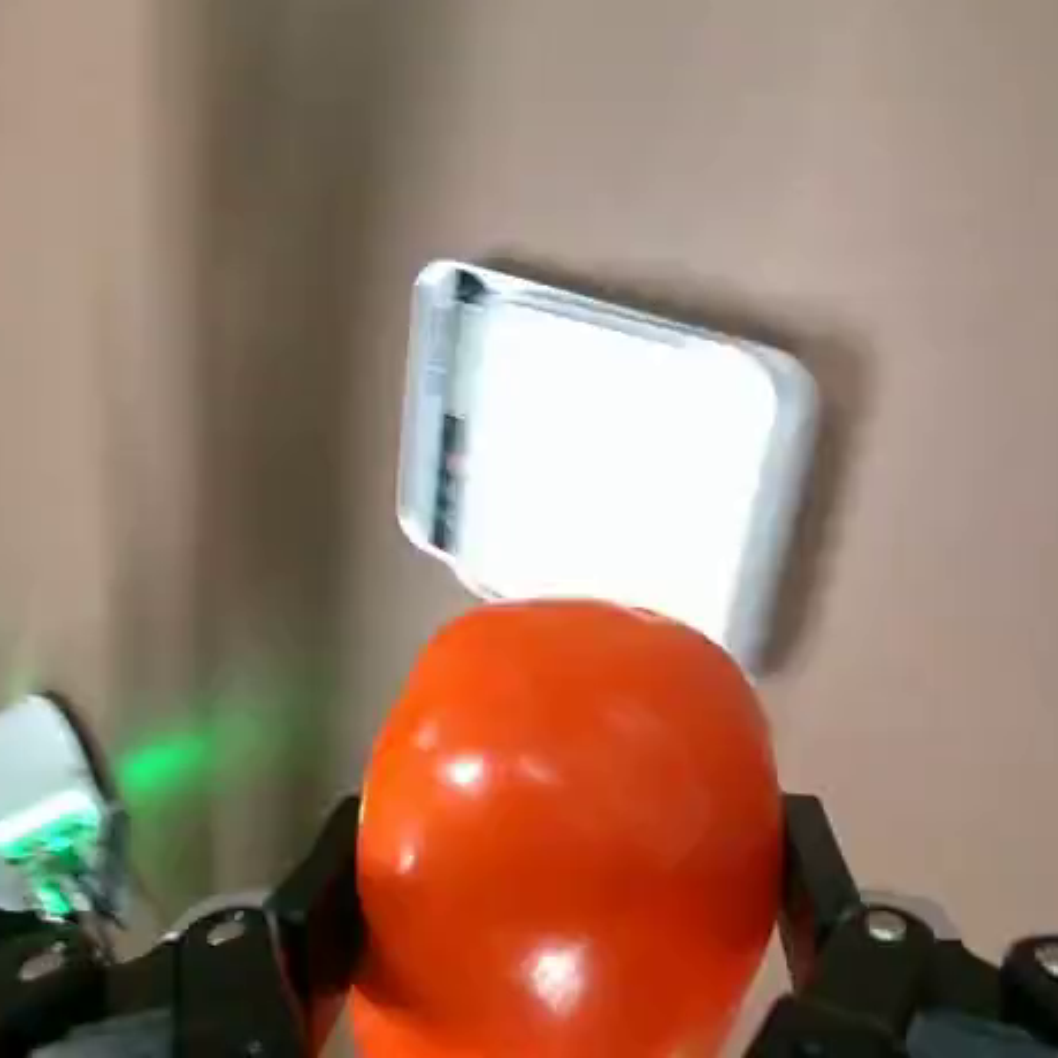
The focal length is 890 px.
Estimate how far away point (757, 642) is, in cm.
36.5
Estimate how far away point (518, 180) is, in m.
0.40
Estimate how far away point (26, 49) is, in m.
0.62
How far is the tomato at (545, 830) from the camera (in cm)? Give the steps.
Real size ≈ 6.2 cm
Endpoints: (359, 830), (780, 830)
Apparent size = 780 - 359 = 421 px
Distance from the camera = focal length × real size / apparent size = 890 × 6.2 / 421 = 13.1 cm
